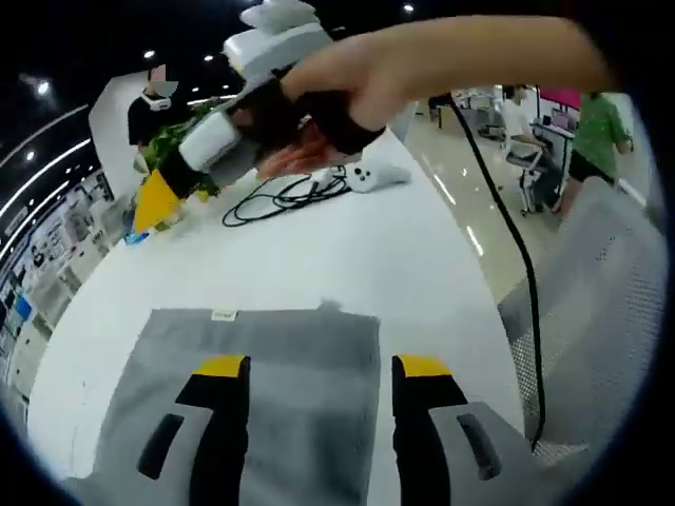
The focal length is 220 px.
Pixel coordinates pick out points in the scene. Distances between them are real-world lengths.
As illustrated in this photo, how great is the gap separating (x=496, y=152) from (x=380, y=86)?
15.895 feet

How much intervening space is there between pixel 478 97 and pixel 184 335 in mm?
6958

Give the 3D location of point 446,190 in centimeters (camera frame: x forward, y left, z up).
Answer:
(223.8, -132.5, 75.8)

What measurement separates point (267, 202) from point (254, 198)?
0.073 meters

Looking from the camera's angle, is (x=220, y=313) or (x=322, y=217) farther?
(x=322, y=217)

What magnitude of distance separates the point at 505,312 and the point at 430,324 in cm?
8.9

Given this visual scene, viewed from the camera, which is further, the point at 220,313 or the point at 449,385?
the point at 220,313

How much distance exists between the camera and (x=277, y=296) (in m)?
0.260

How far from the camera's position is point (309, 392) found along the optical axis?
163 mm

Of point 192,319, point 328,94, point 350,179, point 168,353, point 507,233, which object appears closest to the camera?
point 328,94

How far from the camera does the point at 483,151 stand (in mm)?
3213

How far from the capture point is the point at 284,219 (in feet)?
1.362

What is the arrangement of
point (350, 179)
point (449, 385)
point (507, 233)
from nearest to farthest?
1. point (449, 385)
2. point (350, 179)
3. point (507, 233)

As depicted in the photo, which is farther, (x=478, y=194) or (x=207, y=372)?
(x=478, y=194)

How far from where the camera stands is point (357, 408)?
14.5 centimetres

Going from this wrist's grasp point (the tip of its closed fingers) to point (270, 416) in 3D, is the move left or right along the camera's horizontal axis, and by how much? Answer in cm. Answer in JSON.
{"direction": "left", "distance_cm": 4.8}

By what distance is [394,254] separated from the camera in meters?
0.282

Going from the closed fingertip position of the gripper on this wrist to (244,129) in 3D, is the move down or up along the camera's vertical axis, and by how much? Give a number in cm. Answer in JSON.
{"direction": "up", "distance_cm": 12.4}

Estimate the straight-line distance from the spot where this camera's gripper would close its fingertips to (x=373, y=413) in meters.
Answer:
0.080

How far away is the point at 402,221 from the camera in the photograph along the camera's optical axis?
0.337 meters

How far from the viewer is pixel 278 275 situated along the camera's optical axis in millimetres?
290

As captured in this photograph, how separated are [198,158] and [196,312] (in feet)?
0.772

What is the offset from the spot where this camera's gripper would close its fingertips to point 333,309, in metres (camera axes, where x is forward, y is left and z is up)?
(0.107, -0.006, -0.005)

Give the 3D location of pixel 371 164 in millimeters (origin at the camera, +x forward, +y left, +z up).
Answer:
(436, -86, 191)

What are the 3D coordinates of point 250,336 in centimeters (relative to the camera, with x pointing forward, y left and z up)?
(21.8, 8.6, -8.6)

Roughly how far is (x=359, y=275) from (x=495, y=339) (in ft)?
0.559

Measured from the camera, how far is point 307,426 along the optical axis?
13.9 cm
